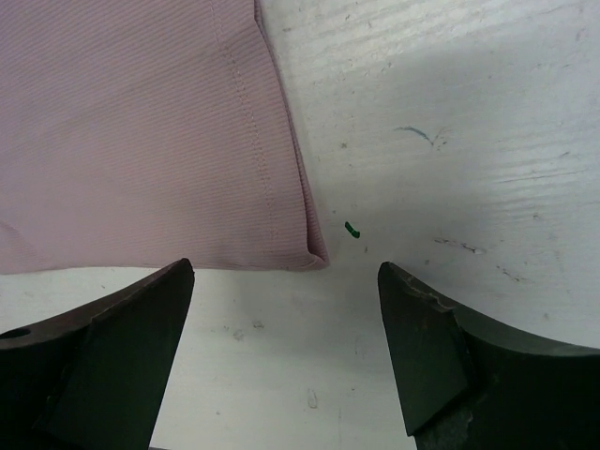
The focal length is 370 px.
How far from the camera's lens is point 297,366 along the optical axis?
19.1 centimetres

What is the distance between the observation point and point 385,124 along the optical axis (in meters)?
0.13

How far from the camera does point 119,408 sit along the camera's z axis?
0.09 meters

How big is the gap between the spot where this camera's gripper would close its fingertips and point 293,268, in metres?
0.02

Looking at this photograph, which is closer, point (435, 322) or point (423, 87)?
point (435, 322)

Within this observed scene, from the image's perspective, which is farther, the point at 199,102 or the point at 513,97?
the point at 199,102

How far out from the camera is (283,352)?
0.623 feet

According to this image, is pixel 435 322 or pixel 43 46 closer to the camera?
pixel 435 322

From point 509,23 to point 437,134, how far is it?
0.04 metres

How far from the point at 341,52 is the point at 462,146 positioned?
0.175 ft

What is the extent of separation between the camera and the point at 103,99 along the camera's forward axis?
0.529ft

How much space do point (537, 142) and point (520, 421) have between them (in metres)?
0.10

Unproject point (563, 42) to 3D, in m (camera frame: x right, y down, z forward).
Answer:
(0.078, -0.056, 0.108)

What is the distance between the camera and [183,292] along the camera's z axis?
141 millimetres

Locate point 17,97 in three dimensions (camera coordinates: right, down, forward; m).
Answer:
(-0.136, -0.064, 0.175)

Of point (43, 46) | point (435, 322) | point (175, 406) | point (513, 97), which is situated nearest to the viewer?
point (435, 322)

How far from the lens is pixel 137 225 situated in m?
0.18

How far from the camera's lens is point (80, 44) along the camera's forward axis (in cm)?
15.4

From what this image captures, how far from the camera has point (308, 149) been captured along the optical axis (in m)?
0.14

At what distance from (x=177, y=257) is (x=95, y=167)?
2.32 inches

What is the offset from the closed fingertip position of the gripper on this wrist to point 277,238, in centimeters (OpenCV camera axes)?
(-0.4, -1.3, 1.4)

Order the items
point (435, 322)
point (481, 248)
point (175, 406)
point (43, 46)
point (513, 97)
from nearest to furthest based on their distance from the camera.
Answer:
point (435, 322)
point (513, 97)
point (481, 248)
point (43, 46)
point (175, 406)

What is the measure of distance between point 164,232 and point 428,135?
0.423ft

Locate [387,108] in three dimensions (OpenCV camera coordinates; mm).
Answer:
(31, -43, 129)

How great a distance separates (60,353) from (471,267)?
0.14 meters

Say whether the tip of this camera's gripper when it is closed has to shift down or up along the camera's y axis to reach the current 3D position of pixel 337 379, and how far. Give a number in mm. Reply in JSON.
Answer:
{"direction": "down", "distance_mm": 59}

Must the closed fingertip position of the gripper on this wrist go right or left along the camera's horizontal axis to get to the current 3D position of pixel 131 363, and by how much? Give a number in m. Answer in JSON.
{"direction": "left", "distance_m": 0.039}
